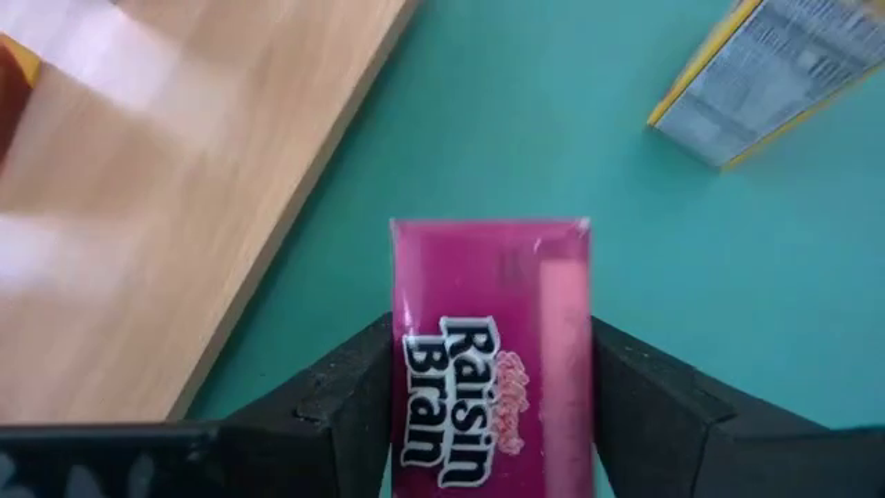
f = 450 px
How far from the camera would you say the pink Raisin Bran box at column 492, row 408 is in inches?
Answer: 3.3 inches
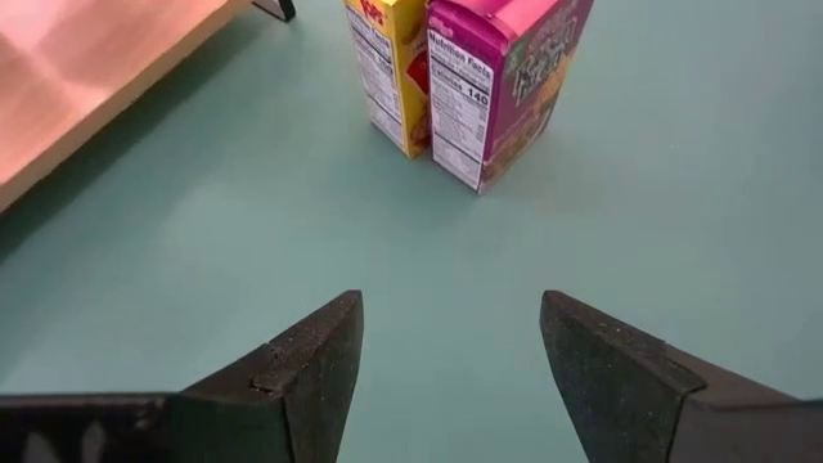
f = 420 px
How far from the camera would you say the pink Raisin Bran box at column 502, row 40 is in inches?
Answer: 6.1 inches
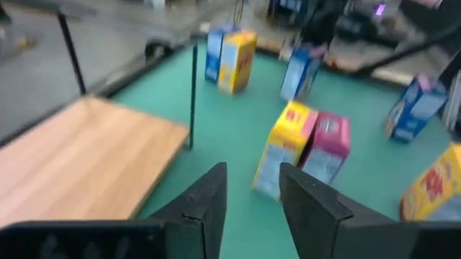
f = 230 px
How far from the camera would you say the pink Raisin Bran box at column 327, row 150 is in inches?
Answer: 10.6 inches
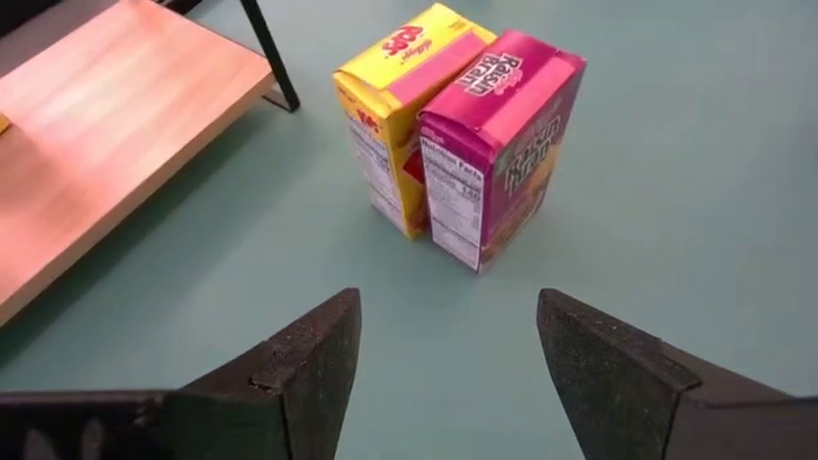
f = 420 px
How far from the camera would you say the pink Raisin Bran box at column 495, row 116 is in inches?
Answer: 6.7 inches
